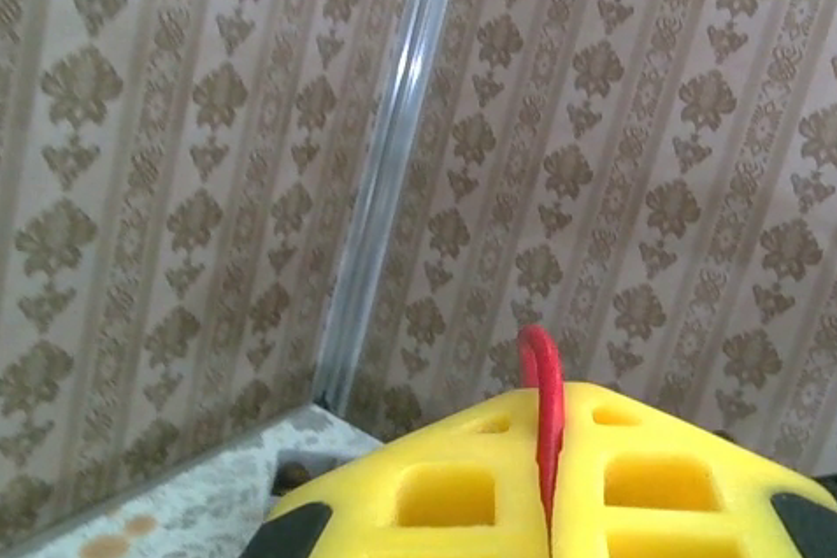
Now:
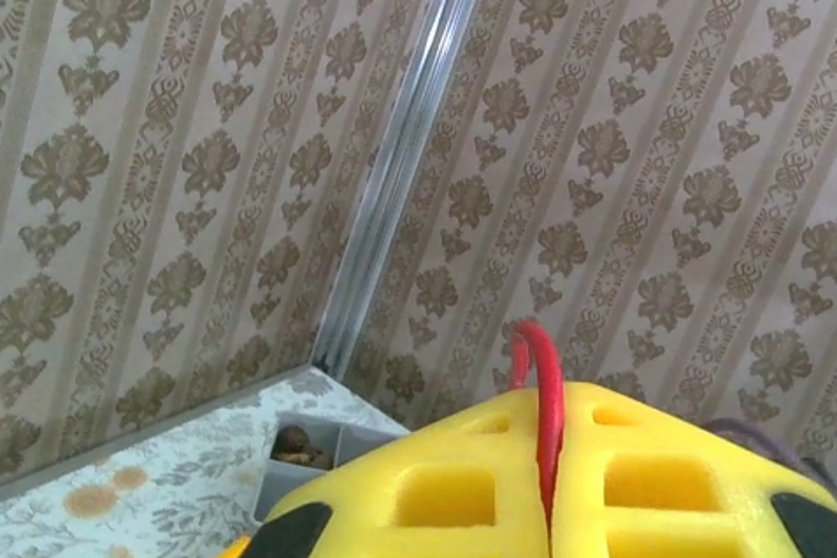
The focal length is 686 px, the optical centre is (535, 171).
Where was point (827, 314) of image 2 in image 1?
[790, 312]
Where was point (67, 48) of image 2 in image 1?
[49, 131]
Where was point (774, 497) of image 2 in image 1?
on the gripper
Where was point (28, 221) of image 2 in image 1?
[26, 292]
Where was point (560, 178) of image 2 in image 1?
[530, 203]
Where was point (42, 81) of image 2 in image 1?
[29, 163]
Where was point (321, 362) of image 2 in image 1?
[322, 399]
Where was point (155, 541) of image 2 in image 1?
out of view
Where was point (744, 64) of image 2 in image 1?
[691, 81]
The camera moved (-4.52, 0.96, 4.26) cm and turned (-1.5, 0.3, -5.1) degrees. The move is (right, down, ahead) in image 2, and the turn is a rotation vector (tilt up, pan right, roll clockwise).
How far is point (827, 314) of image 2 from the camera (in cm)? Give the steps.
In image 1: (790, 312)
Lens distortion: small
Corrected for the turn = (790, 312) rotated by (1.5, -0.3, 5.1) degrees = (772, 315)
Disparity in x = 772 - 827 = -55 px
Pixels from centre = 772 - 535 = 237 px
Depth = (focal length · move right - pixels from centre · move ahead) / disparity = (686 · (-4.52) - 237 · 4.26) / (-55) = (-3100.72 - 1009.62) / (-55) = -4110.34 / (-55) = 74.7 cm
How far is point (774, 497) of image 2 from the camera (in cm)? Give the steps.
In image 1: it moves with the camera, so can't triangulate
Estimated depth ≈ 6.3 cm
